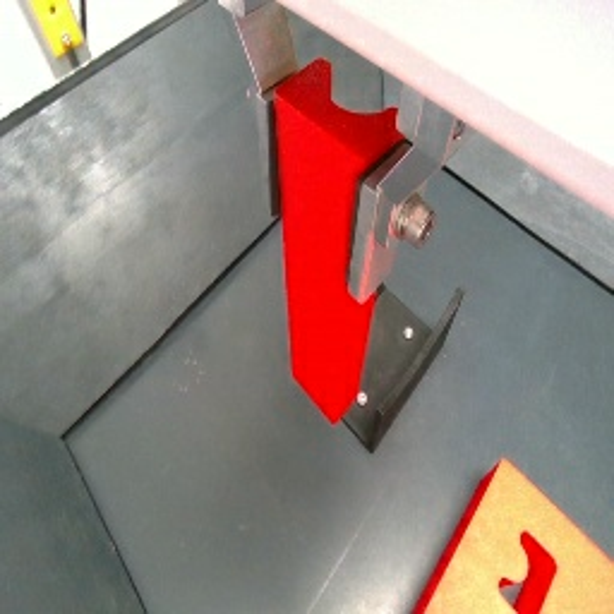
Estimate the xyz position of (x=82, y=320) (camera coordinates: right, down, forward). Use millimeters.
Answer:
(-217, 8, 373)

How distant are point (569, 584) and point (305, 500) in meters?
0.20

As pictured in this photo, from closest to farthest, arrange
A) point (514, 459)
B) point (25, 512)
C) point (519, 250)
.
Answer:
point (25, 512) → point (514, 459) → point (519, 250)

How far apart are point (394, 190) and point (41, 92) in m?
0.40

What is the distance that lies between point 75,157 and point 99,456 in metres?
0.22

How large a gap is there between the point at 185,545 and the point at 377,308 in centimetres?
25.7

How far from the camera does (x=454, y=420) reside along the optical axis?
362mm

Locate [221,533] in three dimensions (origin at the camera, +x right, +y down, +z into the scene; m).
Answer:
(-0.069, 0.149, 0.331)

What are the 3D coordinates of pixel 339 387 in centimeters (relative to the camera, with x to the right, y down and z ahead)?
(2.3, 3.5, 22.4)

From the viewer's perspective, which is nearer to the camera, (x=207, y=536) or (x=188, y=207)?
(x=207, y=536)

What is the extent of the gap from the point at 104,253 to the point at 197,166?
122mm

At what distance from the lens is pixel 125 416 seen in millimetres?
381

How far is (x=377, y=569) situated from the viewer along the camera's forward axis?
0.31 metres

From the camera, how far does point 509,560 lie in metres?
0.27

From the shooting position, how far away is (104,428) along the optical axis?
0.38m

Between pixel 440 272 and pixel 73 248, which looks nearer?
pixel 73 248

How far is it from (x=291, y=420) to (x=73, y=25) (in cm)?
40.0

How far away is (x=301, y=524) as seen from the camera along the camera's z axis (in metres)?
0.33

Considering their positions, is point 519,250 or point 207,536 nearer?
point 207,536

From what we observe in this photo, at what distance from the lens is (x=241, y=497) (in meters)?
0.34

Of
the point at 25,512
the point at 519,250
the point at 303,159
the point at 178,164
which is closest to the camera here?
the point at 303,159

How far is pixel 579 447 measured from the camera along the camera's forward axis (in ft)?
1.13

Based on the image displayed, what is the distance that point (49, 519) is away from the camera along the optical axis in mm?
309
